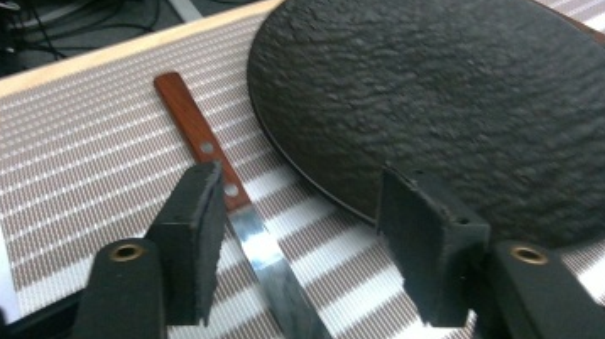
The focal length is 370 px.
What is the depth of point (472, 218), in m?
0.072
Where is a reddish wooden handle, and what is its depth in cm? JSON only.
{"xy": [169, 85], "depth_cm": 20.5}
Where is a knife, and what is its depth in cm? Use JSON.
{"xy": [303, 329], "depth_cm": 14.2}
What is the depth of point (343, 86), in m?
0.205
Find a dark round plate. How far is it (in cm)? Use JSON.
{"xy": [418, 71], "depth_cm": 21.7}
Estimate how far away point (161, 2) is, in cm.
134.3
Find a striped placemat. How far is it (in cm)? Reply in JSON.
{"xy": [92, 159], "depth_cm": 18.2}
